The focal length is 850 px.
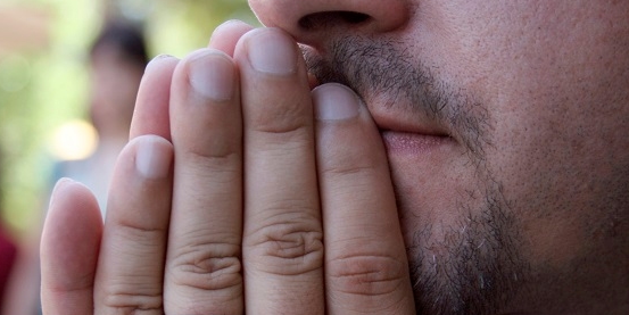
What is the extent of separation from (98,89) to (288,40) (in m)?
3.16

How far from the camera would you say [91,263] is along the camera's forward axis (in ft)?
4.94

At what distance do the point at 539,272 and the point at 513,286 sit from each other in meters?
0.05

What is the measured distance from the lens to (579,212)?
1.50 metres

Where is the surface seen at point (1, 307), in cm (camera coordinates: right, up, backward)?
(-208, -100, -557)

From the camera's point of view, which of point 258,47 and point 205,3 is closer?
point 258,47

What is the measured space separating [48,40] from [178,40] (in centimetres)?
1083

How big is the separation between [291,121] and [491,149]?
343 mm

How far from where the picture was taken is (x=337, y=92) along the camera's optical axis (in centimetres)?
150

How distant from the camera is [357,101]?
1510 mm

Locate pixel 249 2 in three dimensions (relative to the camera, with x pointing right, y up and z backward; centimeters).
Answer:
(-13, 31, -167)

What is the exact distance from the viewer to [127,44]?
14.5 ft

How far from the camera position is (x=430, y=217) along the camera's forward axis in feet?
4.85

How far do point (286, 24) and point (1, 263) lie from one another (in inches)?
185

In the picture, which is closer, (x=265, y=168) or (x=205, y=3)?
(x=265, y=168)

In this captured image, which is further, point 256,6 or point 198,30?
point 198,30

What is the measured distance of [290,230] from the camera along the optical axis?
1450 mm

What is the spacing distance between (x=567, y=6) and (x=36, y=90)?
18313 mm

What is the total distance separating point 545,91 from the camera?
145 centimetres

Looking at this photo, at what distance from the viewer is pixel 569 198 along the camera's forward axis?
148 centimetres

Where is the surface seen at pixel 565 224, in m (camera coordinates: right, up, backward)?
(0.44, -0.12, -1.50)
